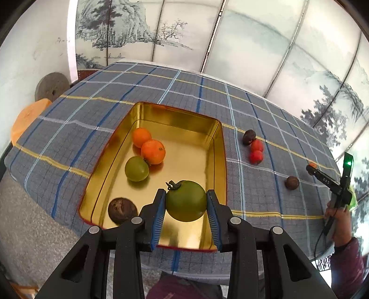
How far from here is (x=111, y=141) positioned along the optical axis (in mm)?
196

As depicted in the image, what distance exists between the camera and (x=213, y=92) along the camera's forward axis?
0.481 m

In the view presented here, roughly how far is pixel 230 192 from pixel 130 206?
0.165 m

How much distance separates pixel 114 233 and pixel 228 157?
0.262 m

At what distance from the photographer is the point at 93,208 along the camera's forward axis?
0.159 m

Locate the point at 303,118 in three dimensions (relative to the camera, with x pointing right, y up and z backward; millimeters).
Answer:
(920, 252, -815)

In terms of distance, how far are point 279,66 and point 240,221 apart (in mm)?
1069

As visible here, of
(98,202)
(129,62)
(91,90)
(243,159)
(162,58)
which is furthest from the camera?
(162,58)

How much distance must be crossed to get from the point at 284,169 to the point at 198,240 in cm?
28.5

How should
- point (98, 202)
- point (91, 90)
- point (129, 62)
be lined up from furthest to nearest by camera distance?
point (129, 62) > point (91, 90) > point (98, 202)

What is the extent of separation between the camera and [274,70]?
731 mm

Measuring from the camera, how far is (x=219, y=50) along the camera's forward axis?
75.7 centimetres

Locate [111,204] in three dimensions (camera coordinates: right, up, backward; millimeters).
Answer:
(-93, -69, -157)

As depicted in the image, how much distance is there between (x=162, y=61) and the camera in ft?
3.315

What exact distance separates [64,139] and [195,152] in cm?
28.1

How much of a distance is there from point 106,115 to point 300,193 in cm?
51.7

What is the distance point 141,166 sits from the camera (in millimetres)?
198

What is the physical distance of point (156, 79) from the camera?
463mm

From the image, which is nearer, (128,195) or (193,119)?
(128,195)

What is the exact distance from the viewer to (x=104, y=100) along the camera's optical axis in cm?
33.1

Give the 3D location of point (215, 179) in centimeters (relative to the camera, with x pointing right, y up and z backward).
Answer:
(5.2, -4.9, -23.2)

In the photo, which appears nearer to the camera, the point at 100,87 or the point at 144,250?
the point at 144,250
